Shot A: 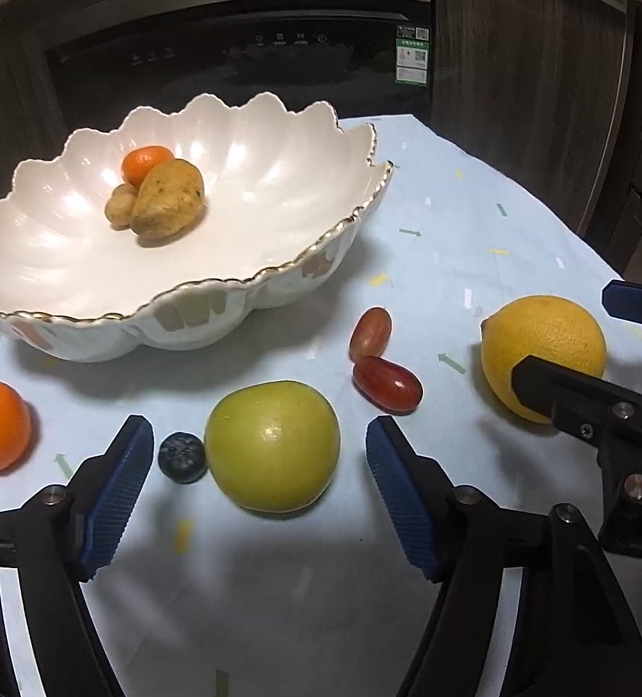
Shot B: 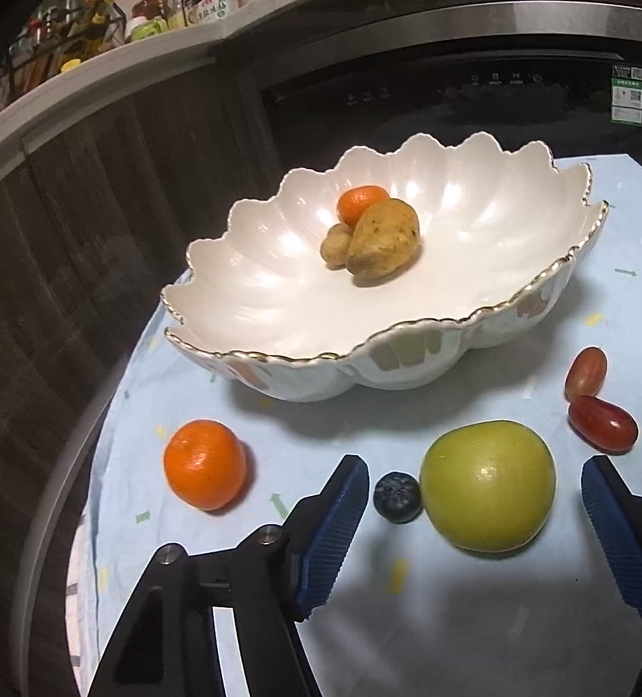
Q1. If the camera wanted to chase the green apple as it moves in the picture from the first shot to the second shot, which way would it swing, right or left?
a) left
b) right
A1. b

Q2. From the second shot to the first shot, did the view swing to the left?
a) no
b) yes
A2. a

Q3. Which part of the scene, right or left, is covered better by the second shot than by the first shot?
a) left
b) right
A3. a

